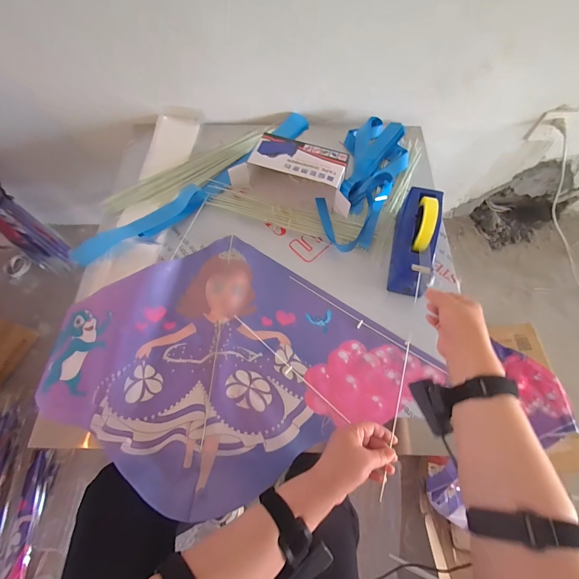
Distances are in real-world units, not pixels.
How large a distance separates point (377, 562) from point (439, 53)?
1.279m

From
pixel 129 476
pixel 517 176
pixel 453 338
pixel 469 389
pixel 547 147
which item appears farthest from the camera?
pixel 517 176

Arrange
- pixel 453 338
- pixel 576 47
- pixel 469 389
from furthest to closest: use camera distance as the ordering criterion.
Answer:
1. pixel 576 47
2. pixel 453 338
3. pixel 469 389

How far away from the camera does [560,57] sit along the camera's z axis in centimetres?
73.7

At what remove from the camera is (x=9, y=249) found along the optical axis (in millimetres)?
1169

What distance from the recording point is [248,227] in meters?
0.691

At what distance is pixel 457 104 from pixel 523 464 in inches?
33.42

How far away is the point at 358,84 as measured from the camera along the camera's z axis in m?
0.763

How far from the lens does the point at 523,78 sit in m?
0.767

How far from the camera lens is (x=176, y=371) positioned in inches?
22.18

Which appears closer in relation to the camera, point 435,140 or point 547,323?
point 435,140

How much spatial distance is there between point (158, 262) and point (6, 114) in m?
0.762

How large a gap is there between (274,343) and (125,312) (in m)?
0.292

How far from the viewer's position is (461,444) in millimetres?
351

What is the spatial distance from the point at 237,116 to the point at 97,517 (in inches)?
35.40

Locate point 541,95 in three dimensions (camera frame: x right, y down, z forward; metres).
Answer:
(0.665, -0.511, 0.806)

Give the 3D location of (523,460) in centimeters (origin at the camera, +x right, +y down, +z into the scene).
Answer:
(22.5, 16.5, 29.4)

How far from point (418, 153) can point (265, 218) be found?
43.2 centimetres

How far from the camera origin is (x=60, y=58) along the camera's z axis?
0.856 metres

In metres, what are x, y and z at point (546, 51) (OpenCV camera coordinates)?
(0.608, -0.564, 0.722)

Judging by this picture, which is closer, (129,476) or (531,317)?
(129,476)

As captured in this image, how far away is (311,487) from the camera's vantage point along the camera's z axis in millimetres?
364

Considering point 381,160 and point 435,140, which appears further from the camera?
point 435,140
